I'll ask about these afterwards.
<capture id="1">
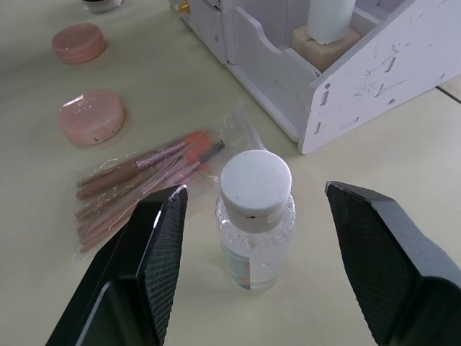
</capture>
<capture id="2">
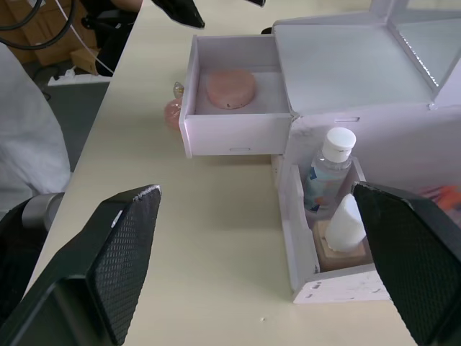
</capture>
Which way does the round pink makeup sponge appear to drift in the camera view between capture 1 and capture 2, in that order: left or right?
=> right
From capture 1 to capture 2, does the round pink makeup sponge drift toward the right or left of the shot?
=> right
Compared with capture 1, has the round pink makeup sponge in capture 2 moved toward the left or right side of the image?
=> right
